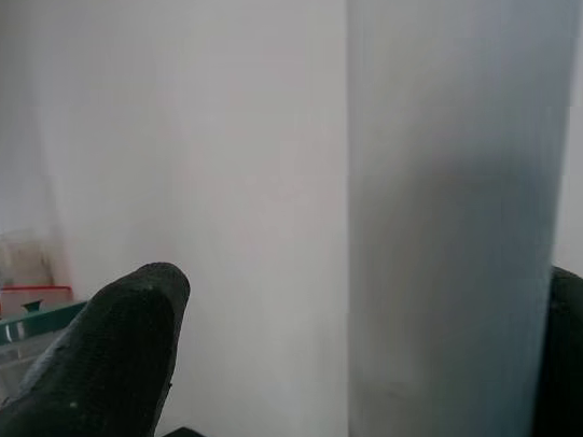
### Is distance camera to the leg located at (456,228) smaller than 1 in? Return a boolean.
false

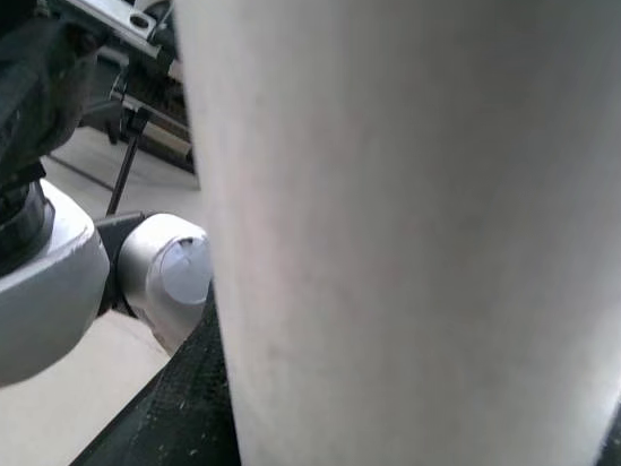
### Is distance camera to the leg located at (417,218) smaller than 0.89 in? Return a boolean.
false

